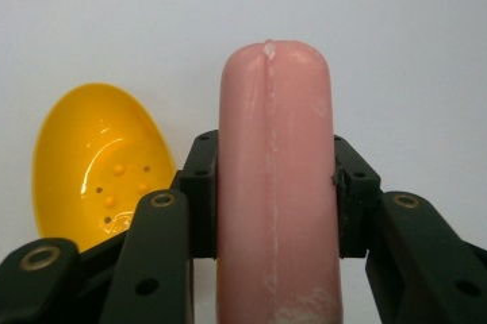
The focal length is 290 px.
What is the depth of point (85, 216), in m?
0.175
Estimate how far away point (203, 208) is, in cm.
8.2
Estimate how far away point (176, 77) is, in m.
0.243
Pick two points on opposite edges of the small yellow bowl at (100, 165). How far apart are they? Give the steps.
Physical span ≈ 7.9 cm
Opposite edges: (37, 220), (145, 112)
Span in pixels = √((145 − 37)² + (220 − 112)²) = 153 px
